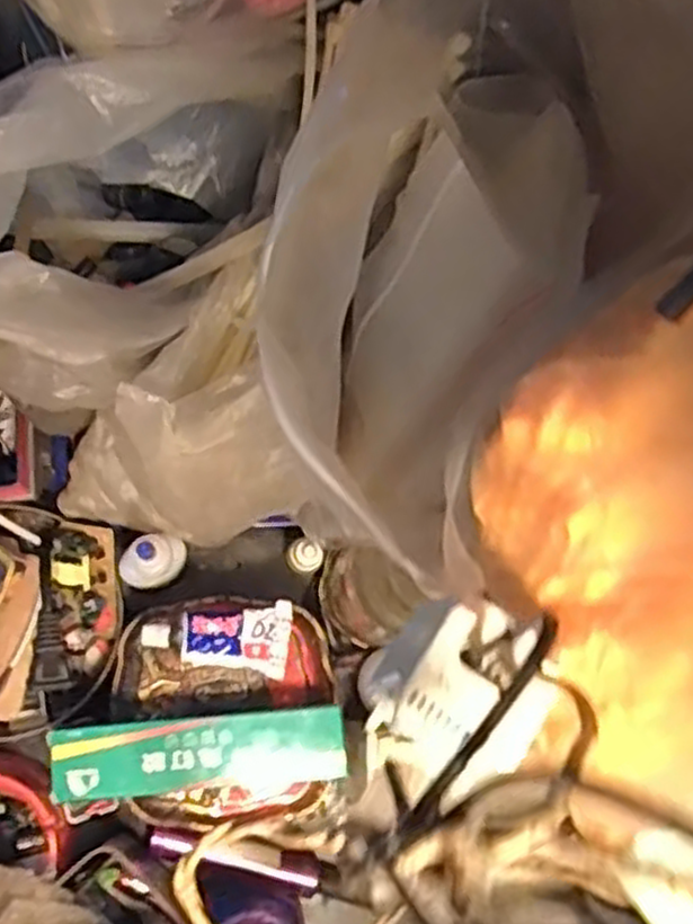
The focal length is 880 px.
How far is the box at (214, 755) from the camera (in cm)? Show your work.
Edge pixels: (50, 768), (345, 742)
Actual size ≈ 14.8 cm
Apparent size = √((345 - 50)² + (768 - 742)²) = 296 px
Distance from the camera = focal length · actual size / apparent size = 880 · 14.8 / 296 = 44.0 cm
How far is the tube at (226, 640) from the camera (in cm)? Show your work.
Edge pixels: (141, 629), (288, 651)
Actual size ≈ 7.7 cm
Apparent size = √((288 - 141)² + (651 - 629)²) = 149 px
Distance from the camera = focal length · actual size / apparent size = 880 · 7.7 / 149 = 45.5 cm
